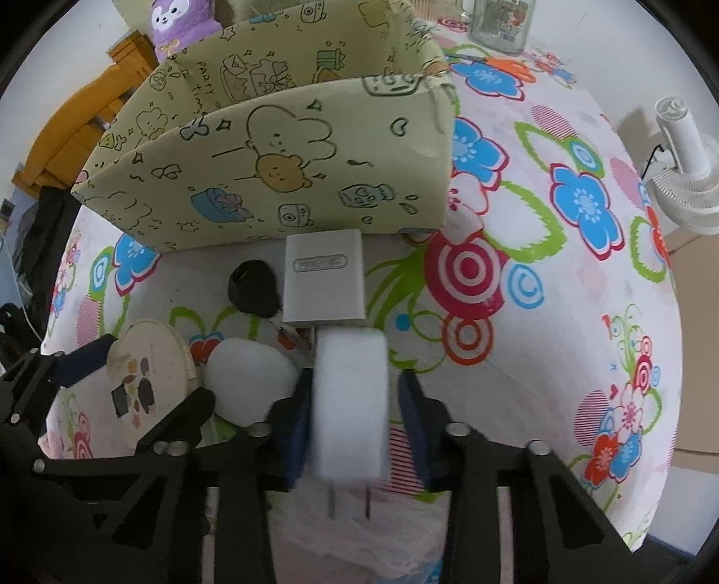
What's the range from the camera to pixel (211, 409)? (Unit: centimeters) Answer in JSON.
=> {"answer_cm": 12.0}
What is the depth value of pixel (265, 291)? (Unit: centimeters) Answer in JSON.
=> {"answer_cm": 15.4}
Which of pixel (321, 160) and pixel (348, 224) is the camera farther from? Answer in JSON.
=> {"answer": "pixel (348, 224)"}
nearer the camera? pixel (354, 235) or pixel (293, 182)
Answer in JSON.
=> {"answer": "pixel (293, 182)"}
